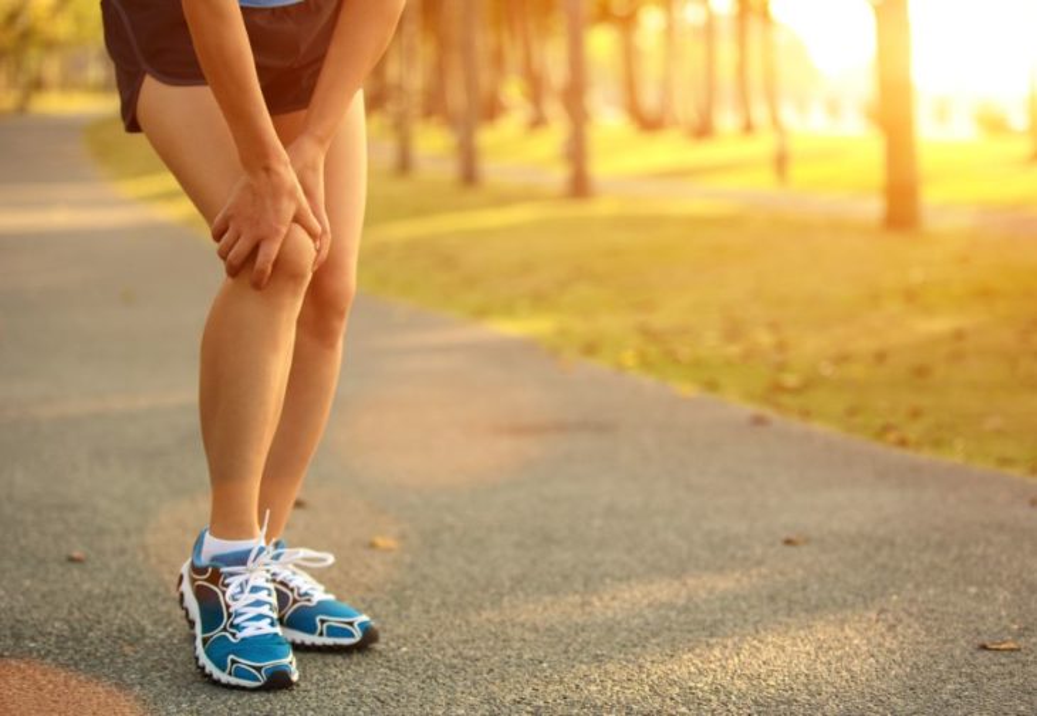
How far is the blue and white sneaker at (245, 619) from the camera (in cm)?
320.7
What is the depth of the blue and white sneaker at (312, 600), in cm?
343.4
